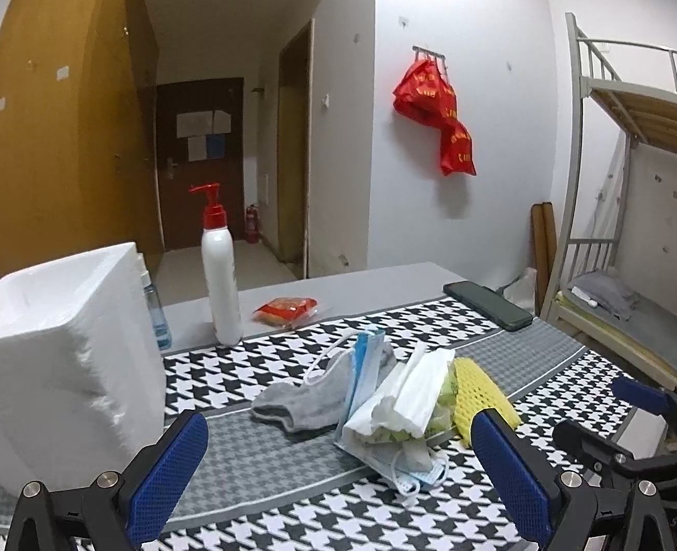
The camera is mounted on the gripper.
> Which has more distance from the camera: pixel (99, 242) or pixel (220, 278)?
Pixel (99, 242).
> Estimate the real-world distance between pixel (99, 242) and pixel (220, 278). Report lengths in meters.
1.350 m.
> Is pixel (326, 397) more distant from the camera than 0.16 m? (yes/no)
Yes.
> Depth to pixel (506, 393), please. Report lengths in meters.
0.304 m.
